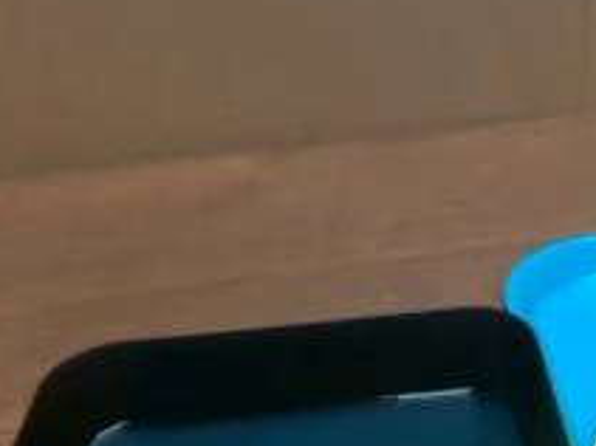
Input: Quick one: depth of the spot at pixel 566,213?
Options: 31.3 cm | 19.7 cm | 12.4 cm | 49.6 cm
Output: 49.6 cm
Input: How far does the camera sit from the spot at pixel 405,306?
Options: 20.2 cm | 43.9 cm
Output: 43.9 cm
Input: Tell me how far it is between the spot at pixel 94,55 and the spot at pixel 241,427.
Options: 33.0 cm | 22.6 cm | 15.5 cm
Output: 33.0 cm
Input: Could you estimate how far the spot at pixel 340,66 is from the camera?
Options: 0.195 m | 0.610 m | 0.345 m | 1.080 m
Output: 0.610 m
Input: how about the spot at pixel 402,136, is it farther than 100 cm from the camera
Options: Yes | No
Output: No
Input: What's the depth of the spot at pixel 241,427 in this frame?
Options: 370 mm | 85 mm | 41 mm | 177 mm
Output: 370 mm
